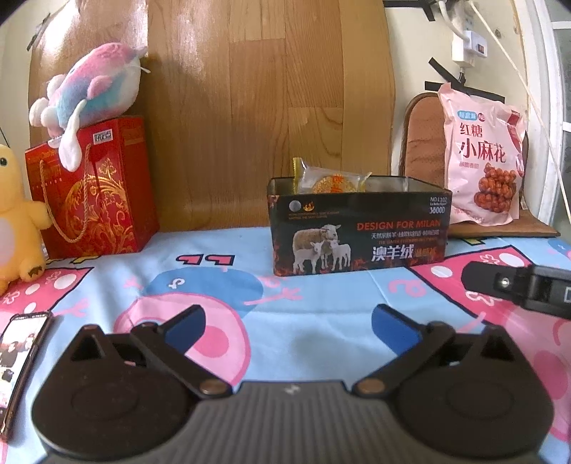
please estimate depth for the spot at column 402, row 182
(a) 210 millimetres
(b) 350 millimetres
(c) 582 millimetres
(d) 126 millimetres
(b) 350 millimetres
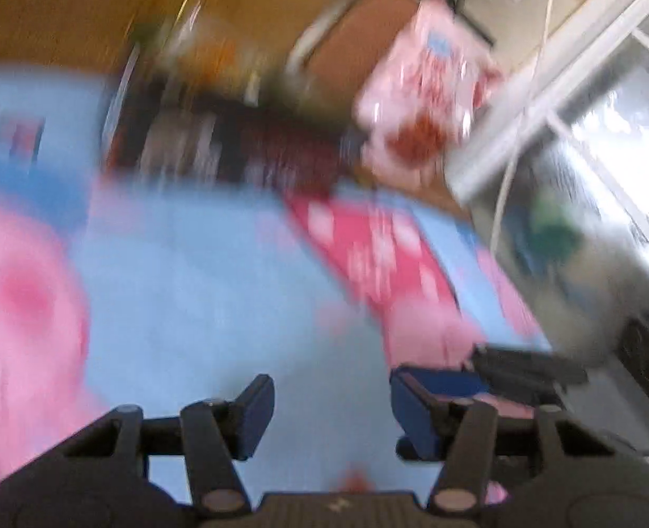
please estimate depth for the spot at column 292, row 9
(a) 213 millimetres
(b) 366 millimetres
(b) 366 millimetres
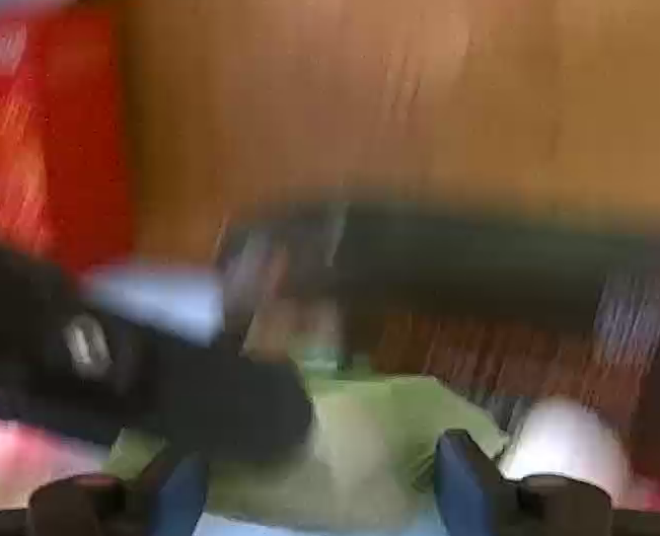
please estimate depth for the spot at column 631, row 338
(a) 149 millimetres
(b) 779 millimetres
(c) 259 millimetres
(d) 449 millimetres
(c) 259 millimetres
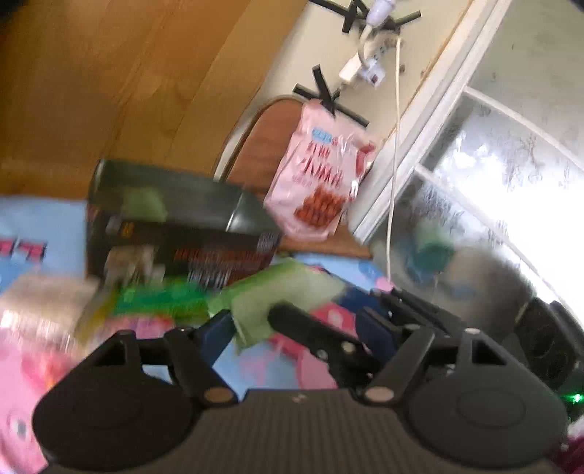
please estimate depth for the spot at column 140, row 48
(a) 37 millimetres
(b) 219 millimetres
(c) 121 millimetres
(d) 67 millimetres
(b) 219 millimetres
